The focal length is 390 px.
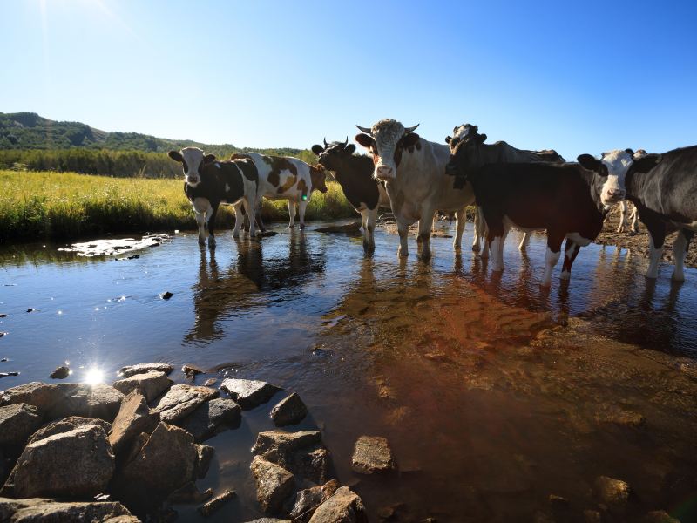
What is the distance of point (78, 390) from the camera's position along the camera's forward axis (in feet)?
9.70

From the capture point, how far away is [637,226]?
12.6 metres

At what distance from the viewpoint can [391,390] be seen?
11.1ft

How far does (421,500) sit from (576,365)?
2.40m

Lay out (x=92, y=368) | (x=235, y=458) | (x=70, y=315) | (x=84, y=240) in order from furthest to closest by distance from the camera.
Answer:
1. (x=84, y=240)
2. (x=70, y=315)
3. (x=92, y=368)
4. (x=235, y=458)

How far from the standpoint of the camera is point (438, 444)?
271cm

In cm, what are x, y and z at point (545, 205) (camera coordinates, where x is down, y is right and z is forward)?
(-91, 321, 629)

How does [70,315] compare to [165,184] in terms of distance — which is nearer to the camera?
[70,315]

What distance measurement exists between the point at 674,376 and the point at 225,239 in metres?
10.7

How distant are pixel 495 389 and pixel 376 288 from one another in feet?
10.6

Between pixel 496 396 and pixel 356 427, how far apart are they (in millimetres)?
1259

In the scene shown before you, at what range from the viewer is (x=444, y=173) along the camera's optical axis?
8289 millimetres

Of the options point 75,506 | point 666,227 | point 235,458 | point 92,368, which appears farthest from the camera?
point 666,227

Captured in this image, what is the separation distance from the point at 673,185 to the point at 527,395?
14.2 feet

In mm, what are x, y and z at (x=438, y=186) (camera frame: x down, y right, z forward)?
(-1598, 1912, 8203)

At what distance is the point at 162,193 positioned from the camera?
1634 centimetres

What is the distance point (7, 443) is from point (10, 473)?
0.36 meters

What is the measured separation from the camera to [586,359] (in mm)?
3914

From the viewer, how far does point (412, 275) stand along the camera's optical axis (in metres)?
7.19

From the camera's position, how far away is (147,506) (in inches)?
87.4

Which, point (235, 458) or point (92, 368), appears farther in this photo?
point (92, 368)

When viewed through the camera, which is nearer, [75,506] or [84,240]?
[75,506]

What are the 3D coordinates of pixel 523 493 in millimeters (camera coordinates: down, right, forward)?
(1373, 1033, 2287)
